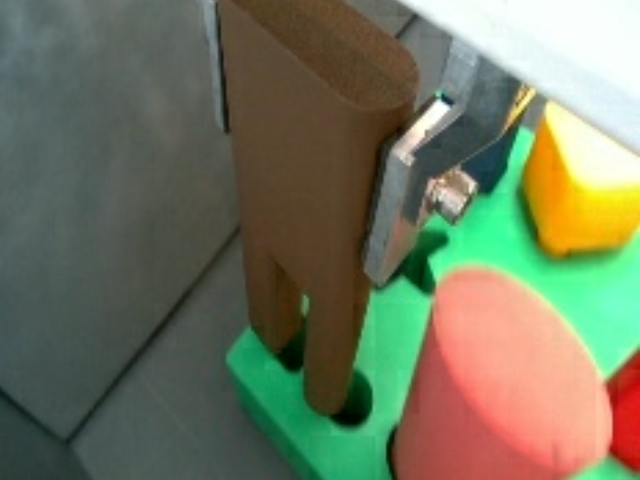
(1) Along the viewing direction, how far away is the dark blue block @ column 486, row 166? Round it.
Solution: 0.26 meters from the camera.
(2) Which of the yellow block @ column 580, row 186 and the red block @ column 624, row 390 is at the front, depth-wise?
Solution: Going with the red block.
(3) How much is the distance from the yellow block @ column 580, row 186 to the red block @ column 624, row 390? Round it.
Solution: 0.08 meters
